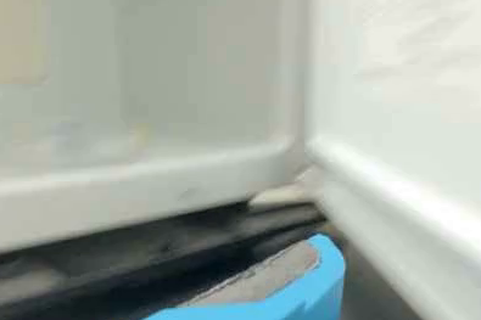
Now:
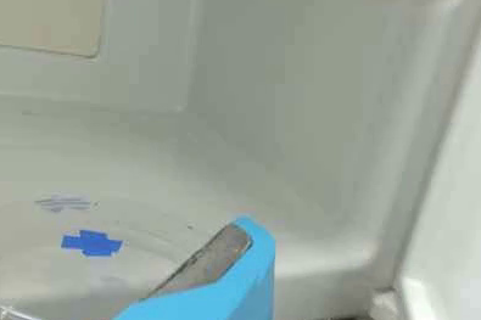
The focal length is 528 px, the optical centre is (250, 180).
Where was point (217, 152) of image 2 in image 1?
[160, 127]
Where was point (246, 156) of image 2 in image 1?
[182, 124]
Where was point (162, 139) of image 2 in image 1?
[115, 127]
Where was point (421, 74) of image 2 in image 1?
[289, 21]
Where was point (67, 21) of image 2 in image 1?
[16, 55]
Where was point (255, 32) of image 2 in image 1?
[167, 34]
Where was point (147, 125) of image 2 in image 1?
[98, 123]
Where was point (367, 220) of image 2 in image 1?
[280, 124]
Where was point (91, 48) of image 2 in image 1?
[38, 74]
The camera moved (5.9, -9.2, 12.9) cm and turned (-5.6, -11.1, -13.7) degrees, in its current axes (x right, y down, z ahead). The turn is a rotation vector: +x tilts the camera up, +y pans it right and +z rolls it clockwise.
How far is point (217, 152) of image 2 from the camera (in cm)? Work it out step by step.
Match in image 1: (160, 127)
Lens distortion: small
Corrected for the turn = (160, 127) rotated by (5.6, 11.1, 13.7) degrees = (283, 68)
Shift in y = 68 - 152 = -84 px
Pixels from centre = 68 - 180 = -112 px
Depth = (focal length * move down - pixels from centre * move ahead) / shift = (528 * (-9.2) - (-112) * 12.9) / (-84) = (-4857.6 - (-1444.8)) / (-84) = -3412.8 / (-84) = 40.6 cm
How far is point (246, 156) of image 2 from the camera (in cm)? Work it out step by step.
Match in image 1: (182, 124)
Lens distortion: small
Corrected for the turn = (182, 124) rotated by (5.6, 11.1, 13.7) degrees = (305, 69)
Shift in y = 69 - 156 = -87 px
Pixels from centre = 69 - 180 = -111 px
Depth = (focal length * move down - pixels from centre * move ahead) / shift = (528 * (-9.2) - (-111) * 12.9) / (-87) = (-4857.6 - (-1431.9)) / (-87) = -3425.7 / (-87) = 39.4 cm
